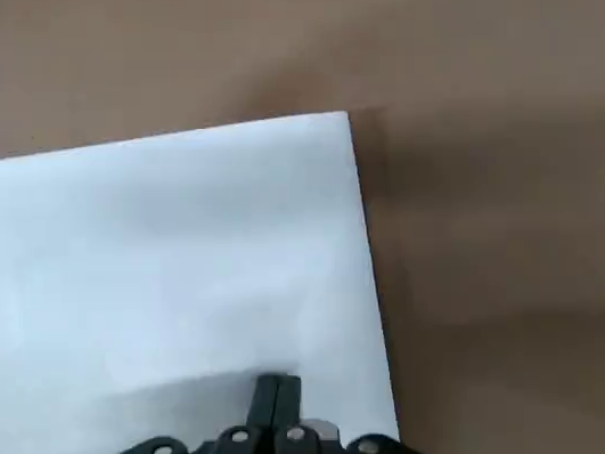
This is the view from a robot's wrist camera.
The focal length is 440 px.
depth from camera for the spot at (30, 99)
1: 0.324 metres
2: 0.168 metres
1
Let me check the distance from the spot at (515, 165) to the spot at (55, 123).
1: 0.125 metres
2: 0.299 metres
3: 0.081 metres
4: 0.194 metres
2
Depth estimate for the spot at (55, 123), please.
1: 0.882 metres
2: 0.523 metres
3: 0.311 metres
3
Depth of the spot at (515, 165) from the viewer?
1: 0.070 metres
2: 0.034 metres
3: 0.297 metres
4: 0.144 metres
4
